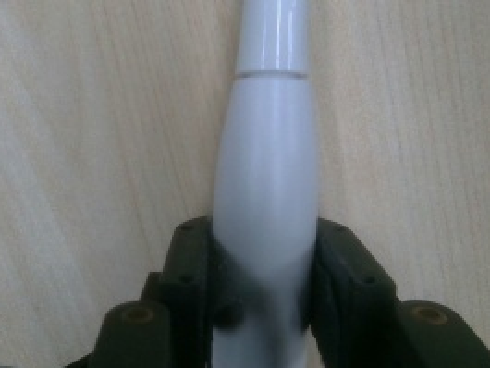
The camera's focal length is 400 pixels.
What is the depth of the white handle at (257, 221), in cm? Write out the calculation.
Real size ≈ 2.2 cm
Opposite edges: (213, 220), (316, 223)
Size in the image = sqrt((316 - 213)^2 + (223 - 220)^2) = 103 px
Distance from the camera = focal length * real size / size in the image = 400 * 2.2 / 103 = 8.5 cm
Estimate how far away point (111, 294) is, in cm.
11.4
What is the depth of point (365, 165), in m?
0.10
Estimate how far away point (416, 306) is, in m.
0.07
